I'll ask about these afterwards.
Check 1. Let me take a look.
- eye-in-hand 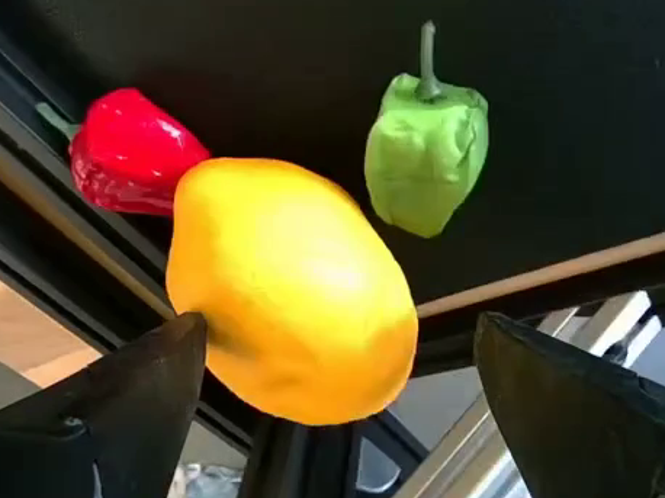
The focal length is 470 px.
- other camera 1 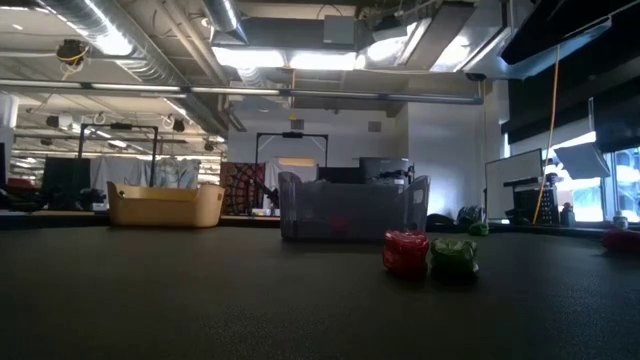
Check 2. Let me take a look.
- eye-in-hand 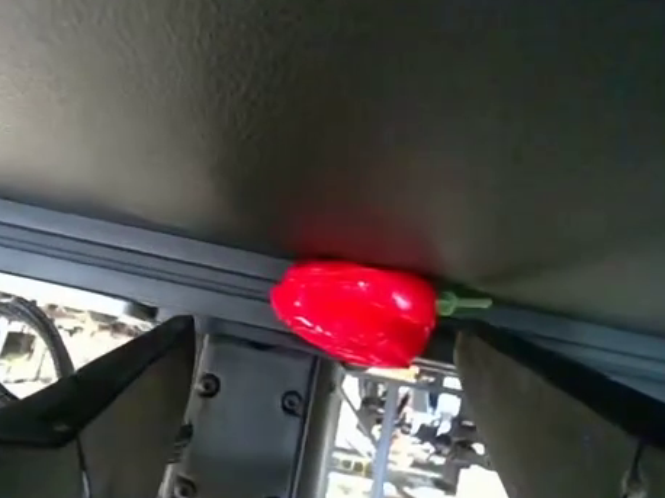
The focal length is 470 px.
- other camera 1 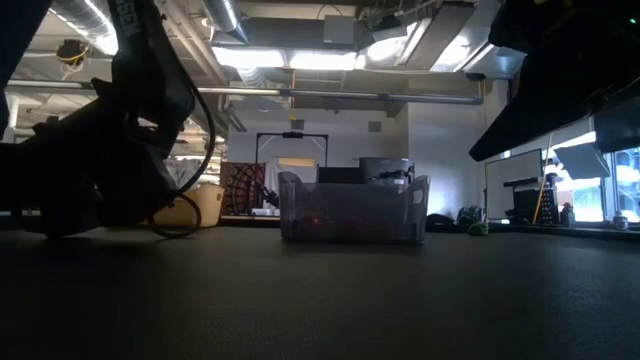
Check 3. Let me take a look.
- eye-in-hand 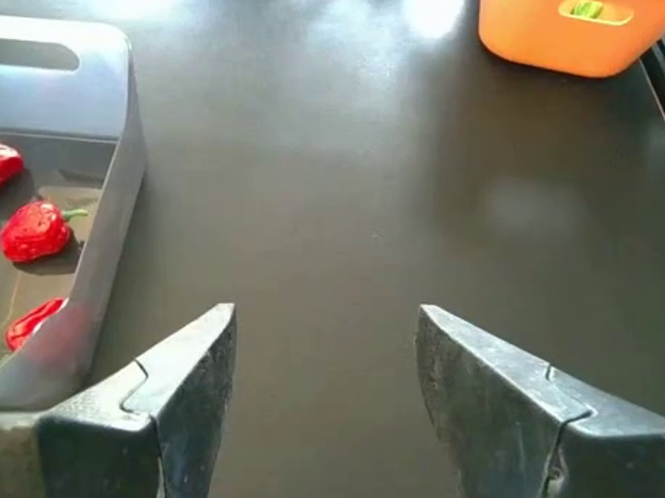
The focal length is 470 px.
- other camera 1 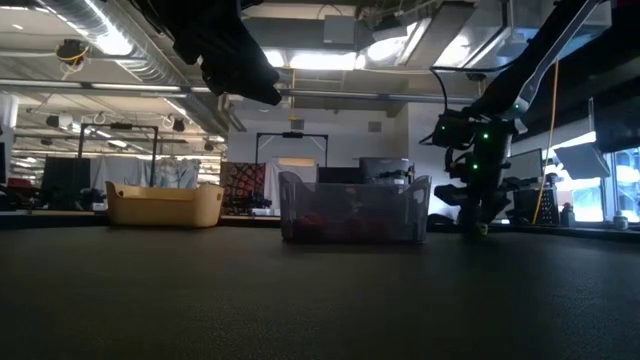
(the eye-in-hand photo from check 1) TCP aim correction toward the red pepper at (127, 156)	5 cm left, 4 cm up.
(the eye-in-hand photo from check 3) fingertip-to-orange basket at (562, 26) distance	35 cm.
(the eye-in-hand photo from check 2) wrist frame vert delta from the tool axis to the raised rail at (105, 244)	1 cm up.
